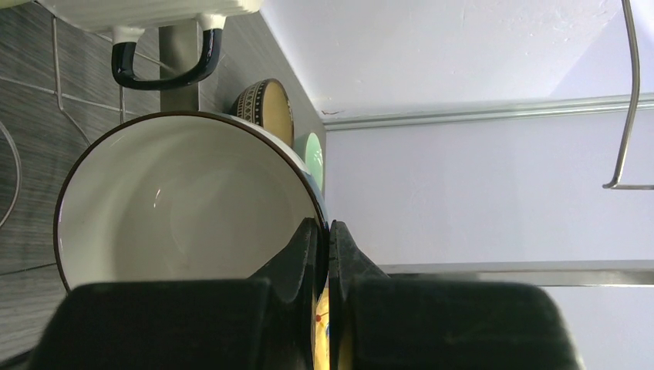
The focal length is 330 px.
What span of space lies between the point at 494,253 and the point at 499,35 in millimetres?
498

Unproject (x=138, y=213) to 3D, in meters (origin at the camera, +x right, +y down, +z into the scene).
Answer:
(-0.096, 0.014, 0.169)

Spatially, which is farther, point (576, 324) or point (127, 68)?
point (576, 324)

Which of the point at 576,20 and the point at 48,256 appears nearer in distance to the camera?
the point at 48,256

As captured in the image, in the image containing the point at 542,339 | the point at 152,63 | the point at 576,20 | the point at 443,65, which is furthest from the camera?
the point at 443,65

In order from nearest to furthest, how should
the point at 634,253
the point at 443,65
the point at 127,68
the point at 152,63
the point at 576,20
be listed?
the point at 127,68 → the point at 152,63 → the point at 576,20 → the point at 443,65 → the point at 634,253

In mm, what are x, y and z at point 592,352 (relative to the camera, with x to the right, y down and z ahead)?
(585, 364, 725)

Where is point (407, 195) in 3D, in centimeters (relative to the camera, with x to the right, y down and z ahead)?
(21.6, 2.2, 89.3)

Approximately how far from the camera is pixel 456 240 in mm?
840

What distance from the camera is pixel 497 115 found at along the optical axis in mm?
877

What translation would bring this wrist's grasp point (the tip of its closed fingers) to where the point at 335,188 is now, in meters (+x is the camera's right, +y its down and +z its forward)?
(0.026, -0.014, 0.791)

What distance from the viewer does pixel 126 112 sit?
257 millimetres

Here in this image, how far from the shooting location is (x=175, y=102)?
22.3 cm

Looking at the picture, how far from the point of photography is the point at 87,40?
22.6cm

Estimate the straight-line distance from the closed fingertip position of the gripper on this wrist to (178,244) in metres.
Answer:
0.084

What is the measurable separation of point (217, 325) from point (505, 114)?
0.990m

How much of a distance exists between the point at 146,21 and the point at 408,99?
75.5 cm

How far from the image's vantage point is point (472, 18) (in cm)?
57.3

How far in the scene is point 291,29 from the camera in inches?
23.64

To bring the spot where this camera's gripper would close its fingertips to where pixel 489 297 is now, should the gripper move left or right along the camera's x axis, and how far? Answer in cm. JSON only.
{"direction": "right", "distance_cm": 1.9}

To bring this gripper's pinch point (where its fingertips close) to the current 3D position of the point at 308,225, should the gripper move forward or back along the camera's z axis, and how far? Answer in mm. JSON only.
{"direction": "back", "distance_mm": 18}

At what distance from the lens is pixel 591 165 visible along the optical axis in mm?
810

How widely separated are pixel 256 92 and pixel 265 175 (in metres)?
0.236

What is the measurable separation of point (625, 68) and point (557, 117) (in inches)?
6.88

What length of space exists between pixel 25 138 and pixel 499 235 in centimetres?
88.3

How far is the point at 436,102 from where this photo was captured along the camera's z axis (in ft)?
2.814

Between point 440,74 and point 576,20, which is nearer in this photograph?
point 576,20
